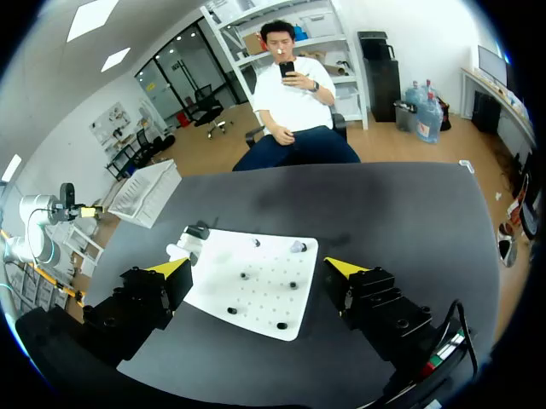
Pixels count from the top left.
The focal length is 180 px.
<question>What's the depth to the point at (288, 54), in mm? Number only.</question>
<answer>715</answer>
<question>nearer the camera? the point at (383, 164) or the point at (328, 134)</question>
<answer>point at (383, 164)</answer>
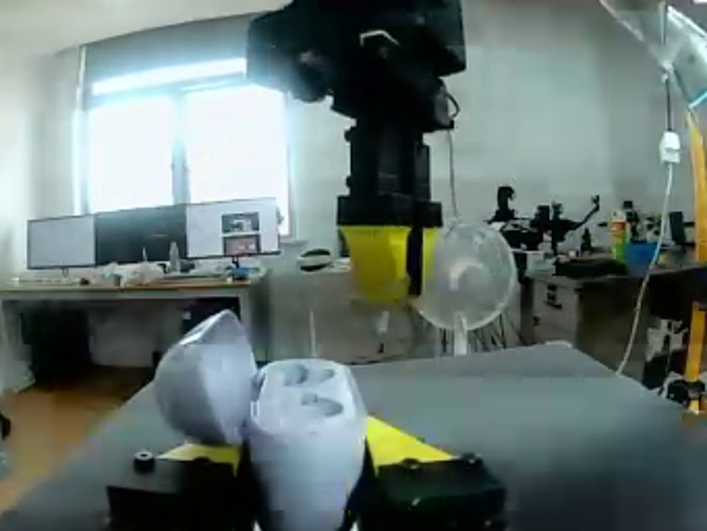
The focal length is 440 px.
<question>What's the depth to the point at (59, 38), in mm? Number only.</question>
<answer>2362</answer>
<question>nearer the camera? the point at (75, 152) or the point at (575, 287)</question>
<answer>point at (575, 287)</answer>
